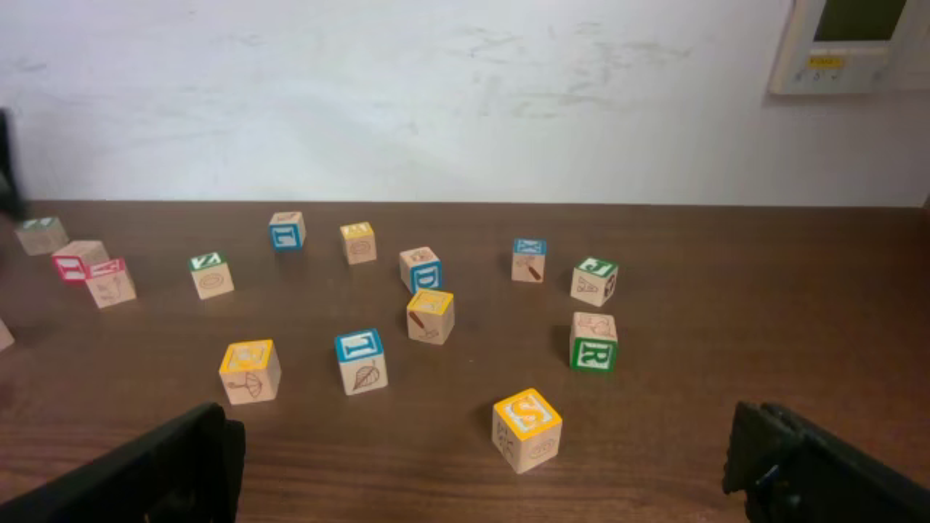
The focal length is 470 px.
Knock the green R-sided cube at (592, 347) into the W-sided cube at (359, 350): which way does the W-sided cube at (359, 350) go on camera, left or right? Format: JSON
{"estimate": "left"}
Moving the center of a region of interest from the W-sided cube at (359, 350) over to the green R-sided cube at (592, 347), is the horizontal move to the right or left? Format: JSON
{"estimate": "right"}
